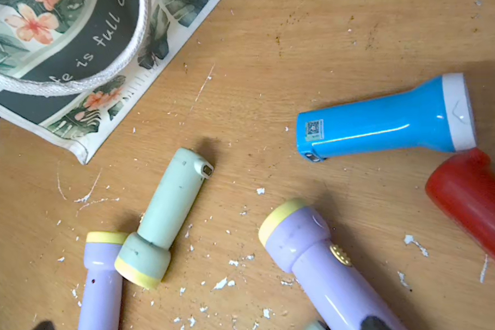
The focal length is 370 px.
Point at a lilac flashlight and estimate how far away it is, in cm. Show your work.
Pixel: (321, 271)
Edge pixels: (318, 312), (363, 277)
Size in the image = sqrt((363 - 318)^2 + (312 - 277)^2) = 57 px
True size ≈ 3.6 cm
Distance from the camera = focal length * true size / size in the image = 370 * 3.6 / 57 = 23.4 cm
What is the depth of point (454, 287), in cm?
22.6
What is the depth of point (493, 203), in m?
0.203
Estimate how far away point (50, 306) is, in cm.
41.6
